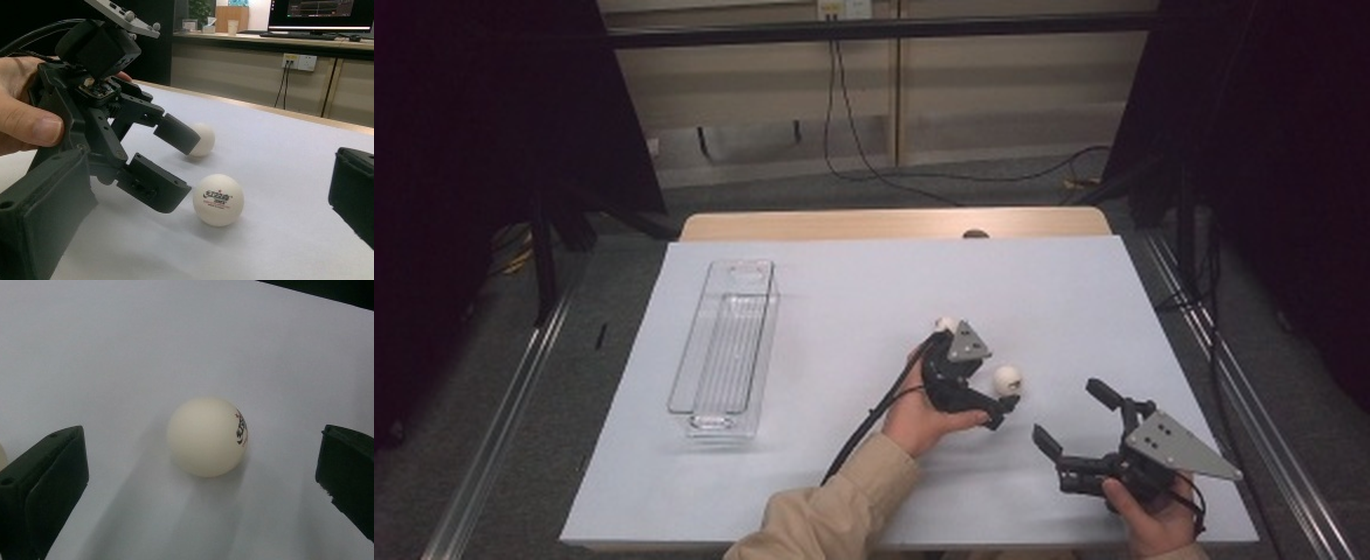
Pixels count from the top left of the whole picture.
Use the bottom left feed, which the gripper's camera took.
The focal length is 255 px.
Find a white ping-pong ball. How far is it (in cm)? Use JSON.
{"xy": [207, 436], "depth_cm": 11.0}
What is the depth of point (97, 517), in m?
0.119
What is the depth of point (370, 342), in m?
0.234
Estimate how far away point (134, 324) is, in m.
0.223
